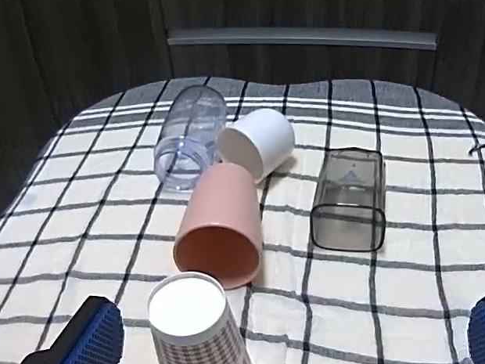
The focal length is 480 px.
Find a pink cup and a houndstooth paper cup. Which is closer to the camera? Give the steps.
Pink cup: pixel (233, 248), depth ≈ 41.4 cm
Houndstooth paper cup: pixel (202, 358), depth ≈ 28.1 cm
Comparison: 28.1 < 41.4
Closer: houndstooth paper cup
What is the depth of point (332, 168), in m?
0.542
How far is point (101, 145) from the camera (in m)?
0.598
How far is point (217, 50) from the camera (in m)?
1.043
